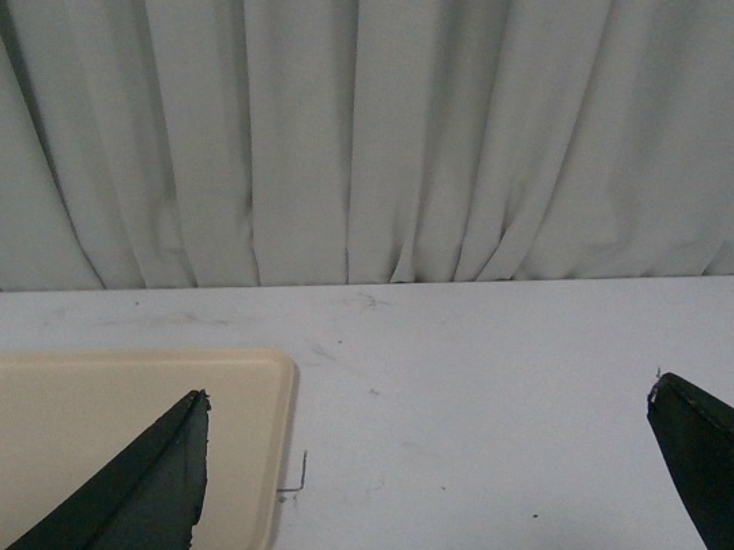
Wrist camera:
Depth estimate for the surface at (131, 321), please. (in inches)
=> About 22.4 in.
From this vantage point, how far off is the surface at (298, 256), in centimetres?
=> The surface at (298, 256) sits about 59.9 cm away.
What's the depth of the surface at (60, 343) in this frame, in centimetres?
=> It's about 53.9 cm away.
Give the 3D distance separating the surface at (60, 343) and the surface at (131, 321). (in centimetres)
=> Looks like 6.9 cm.
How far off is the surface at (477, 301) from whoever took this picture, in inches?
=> The camera is 23.7 in from the surface at (477, 301).
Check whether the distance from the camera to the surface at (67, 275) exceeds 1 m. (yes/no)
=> No.
